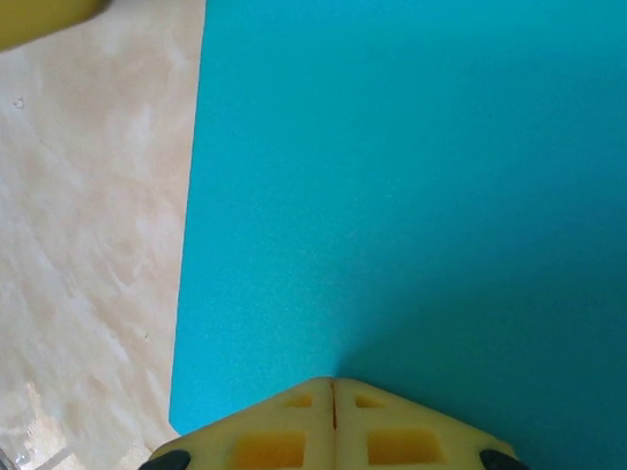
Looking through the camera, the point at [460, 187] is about 7 cm away.
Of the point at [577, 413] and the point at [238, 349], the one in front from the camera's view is the point at [577, 413].
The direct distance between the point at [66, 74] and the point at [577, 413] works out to 15 cm.
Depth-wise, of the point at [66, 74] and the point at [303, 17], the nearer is the point at [303, 17].
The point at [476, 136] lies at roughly 7 cm from the camera.
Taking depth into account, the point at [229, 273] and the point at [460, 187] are 6 cm apart.
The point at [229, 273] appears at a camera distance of 11 cm.
